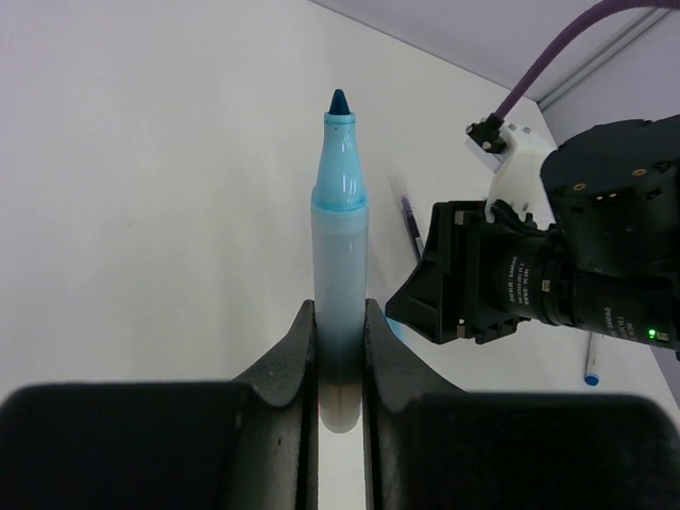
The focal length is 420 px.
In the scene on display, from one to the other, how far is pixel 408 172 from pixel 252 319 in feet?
0.967

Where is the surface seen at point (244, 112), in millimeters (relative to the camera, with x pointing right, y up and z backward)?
(-104, 149, -425)

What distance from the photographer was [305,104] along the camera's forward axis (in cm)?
48.0

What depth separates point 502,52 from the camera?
78.4 centimetres

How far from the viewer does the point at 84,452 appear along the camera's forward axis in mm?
31

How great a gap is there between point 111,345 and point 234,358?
3.31 inches

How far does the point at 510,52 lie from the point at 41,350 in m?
0.860

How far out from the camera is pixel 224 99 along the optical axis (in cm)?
41.9

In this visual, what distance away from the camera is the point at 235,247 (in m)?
0.355

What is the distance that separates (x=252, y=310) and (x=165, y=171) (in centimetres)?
13.9

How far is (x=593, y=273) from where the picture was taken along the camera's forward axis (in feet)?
0.740

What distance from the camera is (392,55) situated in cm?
64.1

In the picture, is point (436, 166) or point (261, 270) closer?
point (261, 270)

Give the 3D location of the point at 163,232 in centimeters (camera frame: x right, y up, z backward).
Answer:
(-14.4, 2.0, -32.6)

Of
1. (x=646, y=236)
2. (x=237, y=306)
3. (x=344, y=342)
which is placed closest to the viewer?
(x=344, y=342)

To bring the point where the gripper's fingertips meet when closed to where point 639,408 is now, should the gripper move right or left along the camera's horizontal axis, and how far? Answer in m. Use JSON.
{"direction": "right", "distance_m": 0.025}

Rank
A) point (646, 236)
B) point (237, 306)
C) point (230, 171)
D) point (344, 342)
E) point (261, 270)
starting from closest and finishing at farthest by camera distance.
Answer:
1. point (344, 342)
2. point (646, 236)
3. point (237, 306)
4. point (261, 270)
5. point (230, 171)

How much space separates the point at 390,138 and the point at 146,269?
0.352 m

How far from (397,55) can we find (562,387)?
0.532 meters

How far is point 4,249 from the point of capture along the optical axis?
266 millimetres

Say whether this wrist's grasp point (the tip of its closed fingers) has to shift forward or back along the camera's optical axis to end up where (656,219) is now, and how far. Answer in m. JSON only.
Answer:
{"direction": "forward", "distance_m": 0.025}

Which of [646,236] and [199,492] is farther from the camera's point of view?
[646,236]

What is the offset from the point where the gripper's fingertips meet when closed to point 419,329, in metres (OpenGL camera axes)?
(0.058, -0.038, -0.174)

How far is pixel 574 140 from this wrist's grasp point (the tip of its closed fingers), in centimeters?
14.6

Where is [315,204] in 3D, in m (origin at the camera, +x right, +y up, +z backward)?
(-0.007, 0.013, -0.100)

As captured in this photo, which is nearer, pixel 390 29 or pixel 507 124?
pixel 507 124

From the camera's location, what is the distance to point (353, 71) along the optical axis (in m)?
0.563
